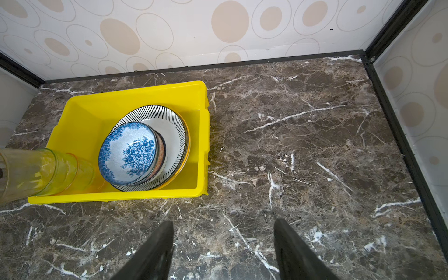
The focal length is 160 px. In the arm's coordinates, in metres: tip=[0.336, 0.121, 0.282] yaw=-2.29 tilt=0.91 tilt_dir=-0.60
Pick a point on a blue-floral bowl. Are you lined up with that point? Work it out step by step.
Blue-floral bowl: at (129, 148)
Where the gripper would land if lowered straight down: (240, 220)
Error right in the picture ≈ -0.231 m
Error up in the picture ≈ 0.134 m
Picture right, in the arm's axes = (cos(yaw), sin(yaw)) = (cos(-2.29), sin(-2.29)) = (-0.659, -0.752)
Picture up, in the arm's axes = (-sin(yaw), cos(yaw)) = (0.752, -0.659)
Move = error right × picture right + error up × picture up = -0.231 × (-0.659, -0.752) + 0.134 × (0.752, -0.659) = (0.253, 0.085) m
Target = tip + move = (0.336, 0.121) + (0.253, 0.085) = (0.589, 0.206) m
Distance to move = √(0.253² + 0.085²) = 0.267 m
Lined up (within 0.02 m)? 0.267 ≥ 0.02, so no
